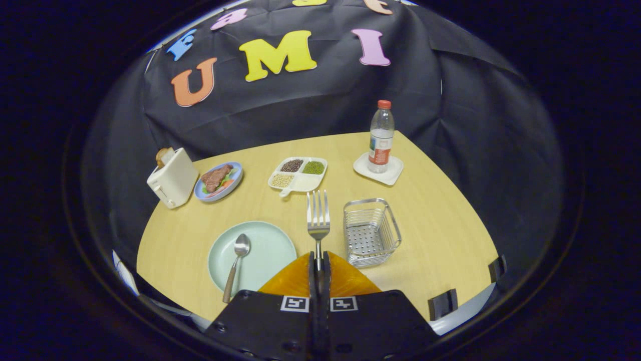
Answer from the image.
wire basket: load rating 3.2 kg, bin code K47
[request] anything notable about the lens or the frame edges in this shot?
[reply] fisheye distortion, black vignetted edges
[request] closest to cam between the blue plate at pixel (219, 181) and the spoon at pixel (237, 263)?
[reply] the spoon
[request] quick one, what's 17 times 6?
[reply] 102
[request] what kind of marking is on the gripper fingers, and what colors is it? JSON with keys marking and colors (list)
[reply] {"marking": "square fiducial-style tags", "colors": ["black", "white"]}
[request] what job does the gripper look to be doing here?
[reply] handling a fork, likely table setting
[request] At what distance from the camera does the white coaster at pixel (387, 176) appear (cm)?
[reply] about 43.4 centimeters
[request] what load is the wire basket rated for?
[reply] 3.2 kg
